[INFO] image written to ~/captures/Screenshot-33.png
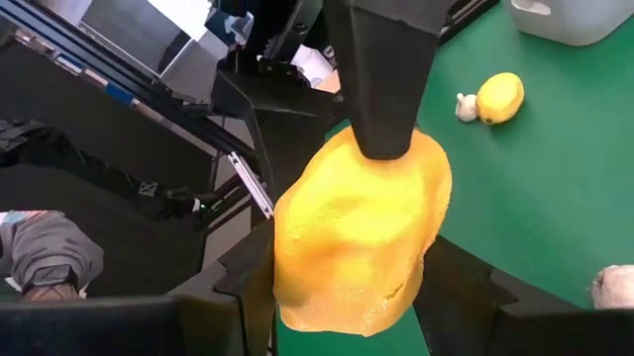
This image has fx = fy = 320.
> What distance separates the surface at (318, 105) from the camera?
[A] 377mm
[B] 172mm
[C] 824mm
[B] 172mm
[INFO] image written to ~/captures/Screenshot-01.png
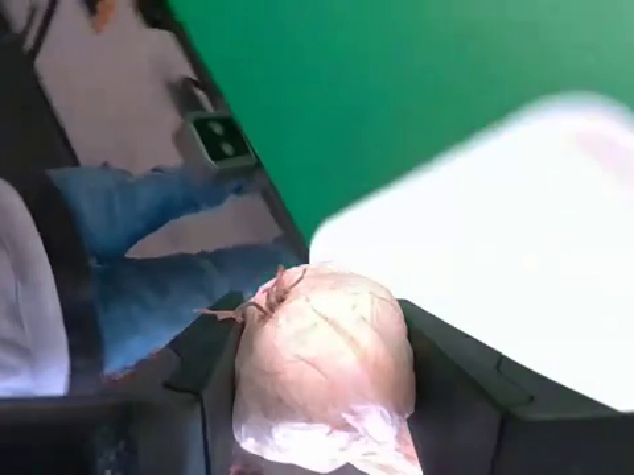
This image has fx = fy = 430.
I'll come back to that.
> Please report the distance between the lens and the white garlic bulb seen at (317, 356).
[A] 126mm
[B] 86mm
[B] 86mm
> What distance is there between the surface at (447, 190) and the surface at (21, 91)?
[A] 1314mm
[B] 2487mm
[B] 2487mm
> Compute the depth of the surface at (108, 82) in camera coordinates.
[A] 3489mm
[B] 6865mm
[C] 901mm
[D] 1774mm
[D] 1774mm
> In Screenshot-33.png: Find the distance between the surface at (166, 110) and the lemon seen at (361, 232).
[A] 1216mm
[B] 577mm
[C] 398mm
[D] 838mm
[B] 577mm
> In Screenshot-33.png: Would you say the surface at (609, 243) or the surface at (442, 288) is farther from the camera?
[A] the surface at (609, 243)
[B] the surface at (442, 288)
[A] the surface at (609, 243)
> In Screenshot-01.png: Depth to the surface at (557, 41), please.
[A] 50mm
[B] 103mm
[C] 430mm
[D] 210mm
[D] 210mm
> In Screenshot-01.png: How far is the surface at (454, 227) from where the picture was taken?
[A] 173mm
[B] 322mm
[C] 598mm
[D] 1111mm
[A] 173mm
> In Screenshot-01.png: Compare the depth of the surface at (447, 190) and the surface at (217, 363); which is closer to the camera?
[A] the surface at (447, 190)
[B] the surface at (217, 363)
[B] the surface at (217, 363)
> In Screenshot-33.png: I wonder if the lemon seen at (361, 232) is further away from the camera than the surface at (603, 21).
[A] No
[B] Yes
[A] No
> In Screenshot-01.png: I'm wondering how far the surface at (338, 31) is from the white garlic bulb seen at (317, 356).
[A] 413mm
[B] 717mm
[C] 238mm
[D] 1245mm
[C] 238mm
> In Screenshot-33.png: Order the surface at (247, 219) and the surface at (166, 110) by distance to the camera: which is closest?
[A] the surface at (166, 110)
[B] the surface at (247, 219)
[A] the surface at (166, 110)
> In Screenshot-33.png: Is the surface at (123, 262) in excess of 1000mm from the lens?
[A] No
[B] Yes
[B] Yes
